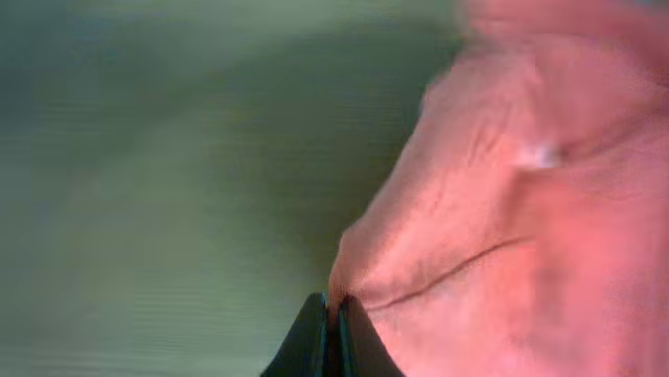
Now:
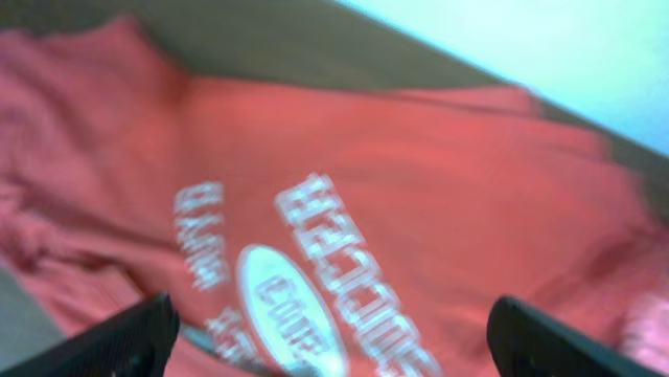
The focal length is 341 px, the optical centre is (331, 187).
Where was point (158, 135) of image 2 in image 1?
out of view
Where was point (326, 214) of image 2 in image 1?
out of view
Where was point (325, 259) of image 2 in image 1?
out of view
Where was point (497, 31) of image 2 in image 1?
out of view
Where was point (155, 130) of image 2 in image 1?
out of view
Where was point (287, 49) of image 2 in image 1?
out of view
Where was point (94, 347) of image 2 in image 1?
on the gripper
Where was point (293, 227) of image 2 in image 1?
out of view
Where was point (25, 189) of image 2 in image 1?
out of view
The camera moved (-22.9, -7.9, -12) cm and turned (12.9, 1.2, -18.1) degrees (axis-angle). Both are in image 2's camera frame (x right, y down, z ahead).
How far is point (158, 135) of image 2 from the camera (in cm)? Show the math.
In image 1: out of view, so can't triangulate
Estimated depth: about 34.5 cm
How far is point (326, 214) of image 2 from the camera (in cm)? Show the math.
In image 1: out of view, so can't triangulate
Estimated depth: about 35.6 cm
